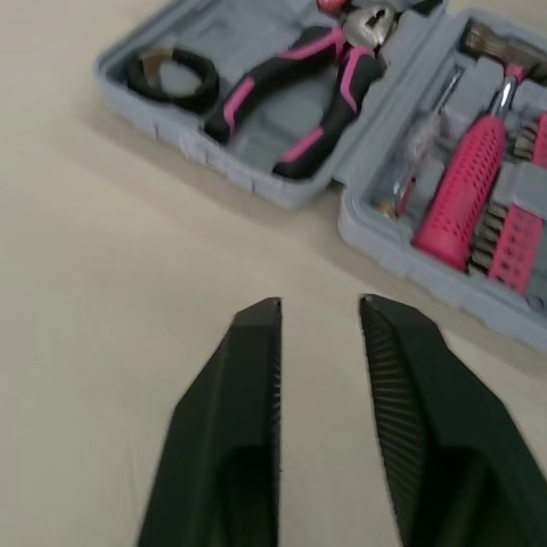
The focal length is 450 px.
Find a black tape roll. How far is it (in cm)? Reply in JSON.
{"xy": [143, 67], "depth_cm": 21.3}
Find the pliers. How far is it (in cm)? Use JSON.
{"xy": [350, 45], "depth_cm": 24.2}
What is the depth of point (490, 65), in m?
0.256
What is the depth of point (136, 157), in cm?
20.6
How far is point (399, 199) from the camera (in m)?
0.197
